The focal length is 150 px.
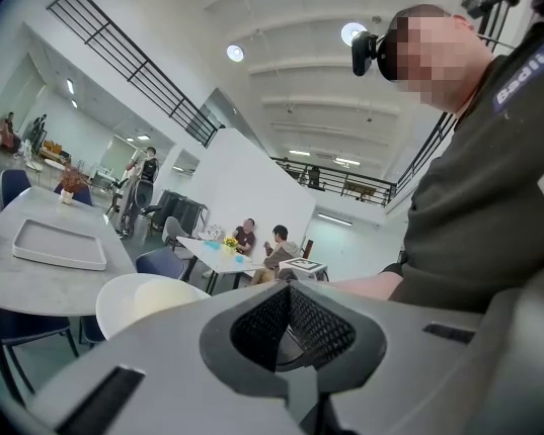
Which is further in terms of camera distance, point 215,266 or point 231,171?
point 231,171

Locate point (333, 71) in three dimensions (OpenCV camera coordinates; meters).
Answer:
(1.659, -4.105, 2.975)

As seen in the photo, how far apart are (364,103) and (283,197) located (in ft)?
13.014

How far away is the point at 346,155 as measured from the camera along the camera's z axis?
587.7 centimetres

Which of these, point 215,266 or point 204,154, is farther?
point 204,154

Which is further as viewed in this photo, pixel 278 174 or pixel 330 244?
pixel 330 244

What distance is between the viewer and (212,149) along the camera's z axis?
4.161 m

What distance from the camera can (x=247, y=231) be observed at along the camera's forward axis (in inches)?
120.82

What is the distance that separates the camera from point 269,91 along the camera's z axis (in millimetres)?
4585

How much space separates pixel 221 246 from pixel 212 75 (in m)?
5.385

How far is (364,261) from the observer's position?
4.098m

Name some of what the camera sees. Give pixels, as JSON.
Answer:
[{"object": "plate", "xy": [123, 298]}]

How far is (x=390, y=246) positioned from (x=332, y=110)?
4850mm

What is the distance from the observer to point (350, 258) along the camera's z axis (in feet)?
14.003

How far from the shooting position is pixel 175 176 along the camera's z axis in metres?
6.356

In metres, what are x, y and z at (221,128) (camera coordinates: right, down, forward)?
(-1.651, -2.771, 4.295)

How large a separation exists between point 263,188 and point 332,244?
2.842 metres

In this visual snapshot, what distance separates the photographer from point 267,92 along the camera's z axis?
15.291 ft
